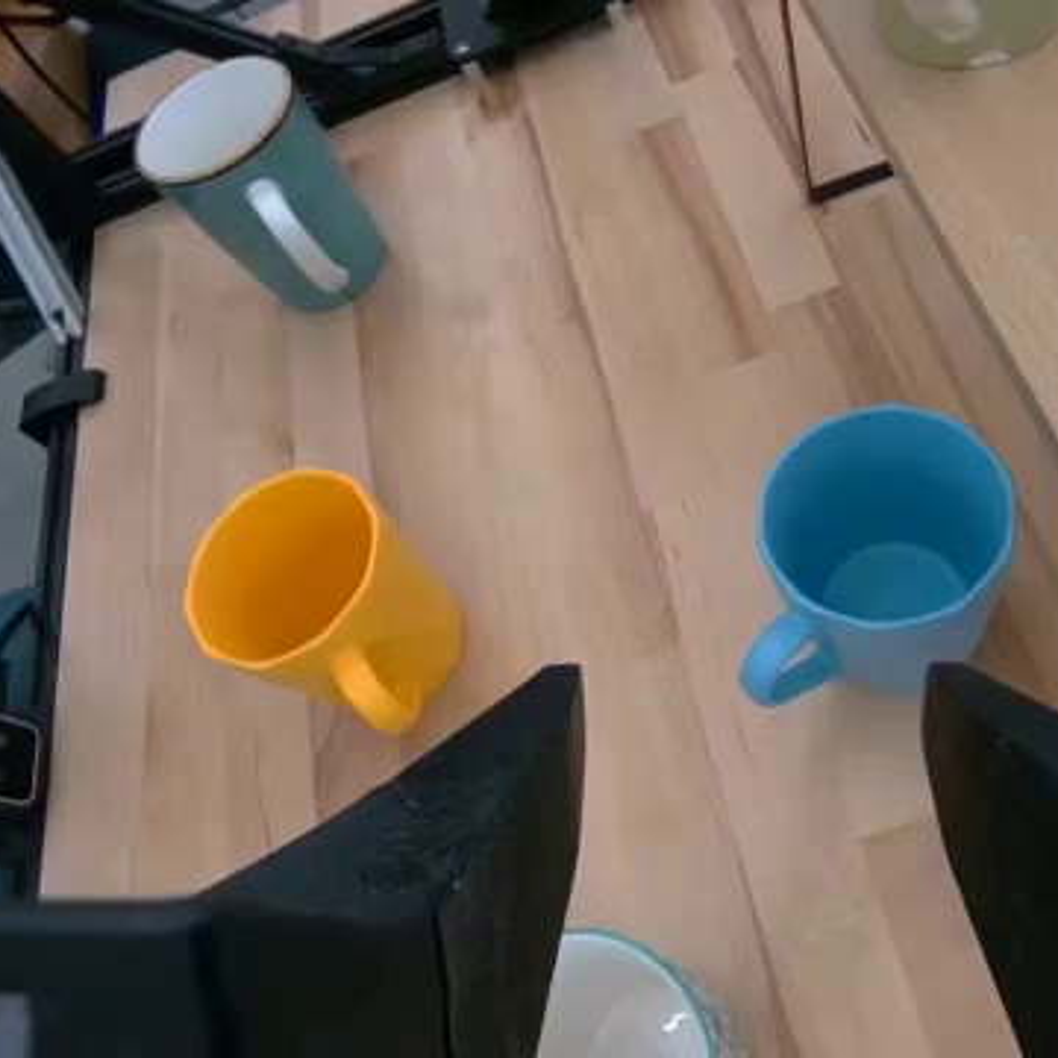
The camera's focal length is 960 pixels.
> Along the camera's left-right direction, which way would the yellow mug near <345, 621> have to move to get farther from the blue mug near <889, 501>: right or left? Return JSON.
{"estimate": "left"}
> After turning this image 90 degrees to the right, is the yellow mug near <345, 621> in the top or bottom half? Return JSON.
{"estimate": "top"}
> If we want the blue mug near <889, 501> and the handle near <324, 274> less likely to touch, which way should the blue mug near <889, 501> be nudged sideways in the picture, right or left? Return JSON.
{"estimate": "right"}
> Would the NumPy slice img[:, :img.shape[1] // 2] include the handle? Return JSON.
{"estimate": "yes"}
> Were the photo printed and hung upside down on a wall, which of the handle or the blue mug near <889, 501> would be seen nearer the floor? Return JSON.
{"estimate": "the handle"}
